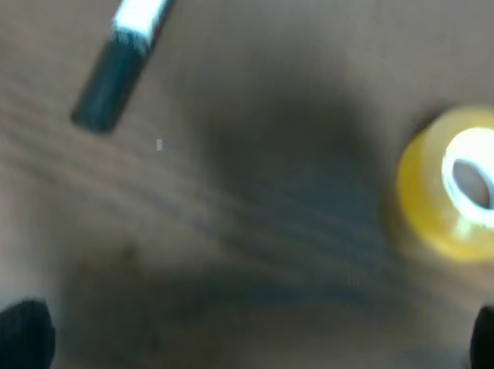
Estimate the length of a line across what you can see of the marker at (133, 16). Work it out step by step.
Physical size ≈ 1.6 cm
Edge pixels: (118, 10), (157, 28)
Apparent size = √((157 - 118)² + (28 - 10)²) = 43 px
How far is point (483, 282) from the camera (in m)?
0.170
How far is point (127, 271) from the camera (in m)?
0.154
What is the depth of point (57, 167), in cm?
16.1
